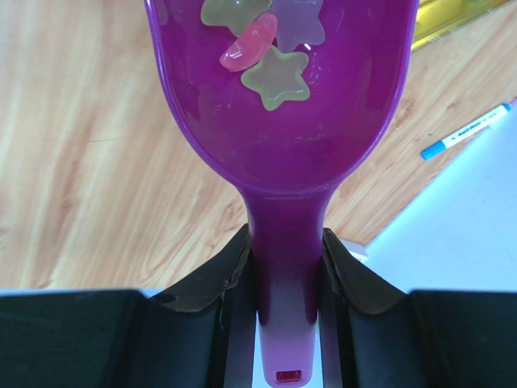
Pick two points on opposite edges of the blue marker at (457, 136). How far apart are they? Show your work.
Physical size ≈ 12.4 cm
Edge pixels: (423, 157), (509, 106)
Apparent size = √((509 - 423)² + (157 - 106)²) = 100 px
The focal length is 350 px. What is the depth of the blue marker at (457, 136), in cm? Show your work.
Depth = focal length × physical size / apparent size = 350 × 12.4 / 100 = 43.4 cm
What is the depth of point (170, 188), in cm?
36.3
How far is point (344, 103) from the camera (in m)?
0.09
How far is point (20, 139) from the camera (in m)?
0.27
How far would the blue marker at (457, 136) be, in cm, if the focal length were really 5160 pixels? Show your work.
Depth = focal length × physical size / apparent size = 5160 × 12.4 / 100 = 639.8 cm
